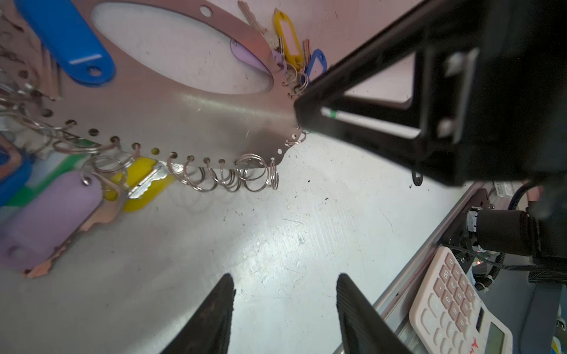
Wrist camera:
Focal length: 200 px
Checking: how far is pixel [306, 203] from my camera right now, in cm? It's roughly 17.9 cm from the lens.
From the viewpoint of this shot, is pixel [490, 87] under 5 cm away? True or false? False
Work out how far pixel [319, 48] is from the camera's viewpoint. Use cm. 20.8 cm.
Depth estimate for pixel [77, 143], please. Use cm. 10.3 cm, roughly.
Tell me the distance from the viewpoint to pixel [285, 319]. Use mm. Approximately 158 mm.
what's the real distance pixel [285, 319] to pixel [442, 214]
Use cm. I get 28.8 cm.
